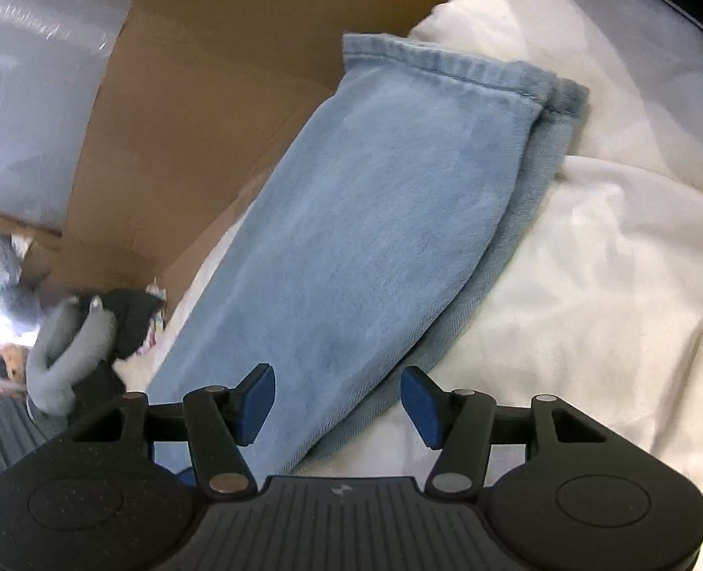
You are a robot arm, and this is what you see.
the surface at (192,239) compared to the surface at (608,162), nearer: surface at (608,162)
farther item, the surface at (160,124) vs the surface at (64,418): surface at (64,418)
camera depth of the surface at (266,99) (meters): 0.31
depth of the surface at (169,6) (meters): 0.20
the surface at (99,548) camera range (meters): 0.03
